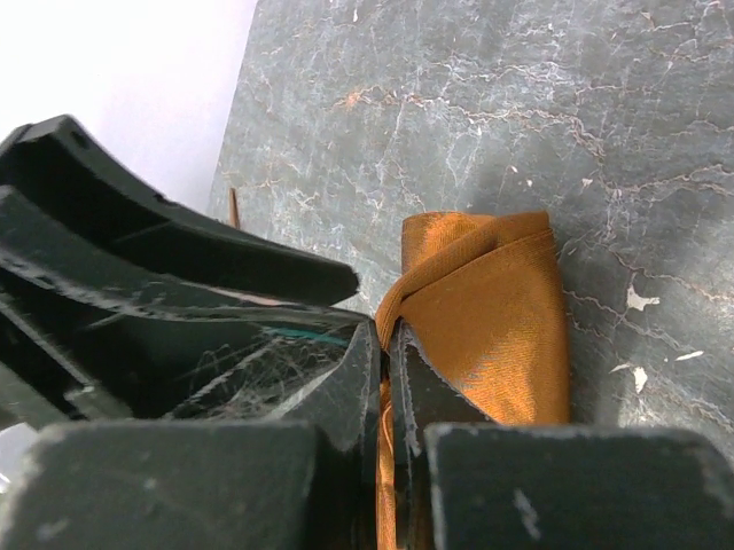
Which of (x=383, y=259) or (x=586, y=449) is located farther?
(x=383, y=259)

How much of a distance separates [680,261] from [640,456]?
0.14 meters

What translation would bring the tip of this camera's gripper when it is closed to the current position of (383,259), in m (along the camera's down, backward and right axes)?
(-0.026, -0.133, 0.003)

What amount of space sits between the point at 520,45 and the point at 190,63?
0.48 meters

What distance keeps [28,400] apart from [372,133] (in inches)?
8.79

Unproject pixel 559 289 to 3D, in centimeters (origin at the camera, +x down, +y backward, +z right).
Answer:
(0.5, -17.3, 6.9)

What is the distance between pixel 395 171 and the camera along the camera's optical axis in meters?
0.28

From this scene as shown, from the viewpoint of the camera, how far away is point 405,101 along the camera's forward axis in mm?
274

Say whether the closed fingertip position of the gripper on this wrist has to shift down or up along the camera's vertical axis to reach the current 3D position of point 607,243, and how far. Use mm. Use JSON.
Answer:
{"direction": "up", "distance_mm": 28}

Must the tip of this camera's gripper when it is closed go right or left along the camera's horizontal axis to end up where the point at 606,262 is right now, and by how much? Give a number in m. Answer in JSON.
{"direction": "right", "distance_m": 0.076}

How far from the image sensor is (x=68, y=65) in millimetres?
540

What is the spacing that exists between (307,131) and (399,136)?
12.7cm

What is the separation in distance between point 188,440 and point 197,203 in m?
0.70

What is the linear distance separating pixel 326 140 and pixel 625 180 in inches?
9.23

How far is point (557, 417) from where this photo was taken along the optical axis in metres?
0.17

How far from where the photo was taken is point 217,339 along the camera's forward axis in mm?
154

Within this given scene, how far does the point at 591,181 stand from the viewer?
172 millimetres

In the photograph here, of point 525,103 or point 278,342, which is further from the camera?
point 525,103

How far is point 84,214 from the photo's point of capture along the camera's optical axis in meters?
0.17

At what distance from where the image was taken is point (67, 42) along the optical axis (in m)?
0.53

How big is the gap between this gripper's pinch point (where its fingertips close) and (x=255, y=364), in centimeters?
4.6

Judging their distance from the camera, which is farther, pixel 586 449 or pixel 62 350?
pixel 62 350

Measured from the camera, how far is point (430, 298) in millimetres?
144

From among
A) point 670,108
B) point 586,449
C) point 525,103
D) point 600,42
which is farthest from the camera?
point 525,103

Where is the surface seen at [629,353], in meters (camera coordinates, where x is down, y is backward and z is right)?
(0.026, -0.157, 0.086)

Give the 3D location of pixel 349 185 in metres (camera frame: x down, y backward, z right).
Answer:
(-0.058, -0.322, -0.011)

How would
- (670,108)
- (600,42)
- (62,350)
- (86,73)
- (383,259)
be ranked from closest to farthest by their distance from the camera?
(62,350), (670,108), (600,42), (383,259), (86,73)
